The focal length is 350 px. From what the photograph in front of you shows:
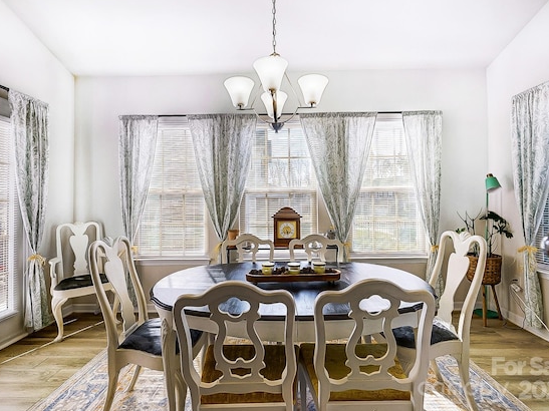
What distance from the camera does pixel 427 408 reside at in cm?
222

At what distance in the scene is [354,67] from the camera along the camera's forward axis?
4.14 m

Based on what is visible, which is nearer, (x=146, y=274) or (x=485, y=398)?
(x=485, y=398)

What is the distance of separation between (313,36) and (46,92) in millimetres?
2943

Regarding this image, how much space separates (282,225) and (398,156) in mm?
1852

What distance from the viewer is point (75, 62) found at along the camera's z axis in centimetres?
402

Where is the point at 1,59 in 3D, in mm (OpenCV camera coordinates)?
(-2525, -1351, 3212)

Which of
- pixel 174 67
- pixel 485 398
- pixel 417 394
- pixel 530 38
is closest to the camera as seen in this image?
pixel 417 394

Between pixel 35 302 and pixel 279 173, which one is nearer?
pixel 35 302

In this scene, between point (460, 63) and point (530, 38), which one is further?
point (460, 63)

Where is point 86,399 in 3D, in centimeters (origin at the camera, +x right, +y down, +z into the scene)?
(-127, 131, 237)

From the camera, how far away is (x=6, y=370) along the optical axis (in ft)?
9.06

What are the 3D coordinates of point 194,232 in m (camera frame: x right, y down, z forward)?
(-0.99, 0.33, 4.29)

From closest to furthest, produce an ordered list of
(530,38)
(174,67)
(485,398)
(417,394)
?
1. (417,394)
2. (485,398)
3. (530,38)
4. (174,67)

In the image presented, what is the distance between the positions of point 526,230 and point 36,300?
481 cm

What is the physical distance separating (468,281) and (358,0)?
3.30 m

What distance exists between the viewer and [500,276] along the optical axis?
3.62 metres

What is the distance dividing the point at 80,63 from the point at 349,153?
3299mm

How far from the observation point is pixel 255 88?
421cm

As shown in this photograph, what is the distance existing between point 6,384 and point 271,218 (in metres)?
2.81

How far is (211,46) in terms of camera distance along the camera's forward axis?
375cm

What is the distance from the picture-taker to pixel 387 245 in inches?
167

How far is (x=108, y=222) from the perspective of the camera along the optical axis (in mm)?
4245
